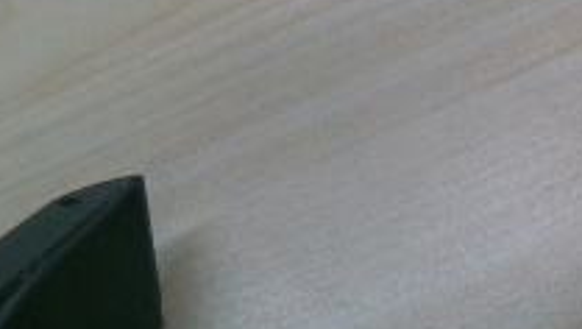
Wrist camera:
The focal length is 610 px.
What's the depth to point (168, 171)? 12.1 cm.
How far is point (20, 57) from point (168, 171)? 4.5 cm.
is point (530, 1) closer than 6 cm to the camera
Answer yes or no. No.
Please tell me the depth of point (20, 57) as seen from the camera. 13.8 cm.
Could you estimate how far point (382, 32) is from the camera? 12.7 cm.
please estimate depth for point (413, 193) 11.0 cm.
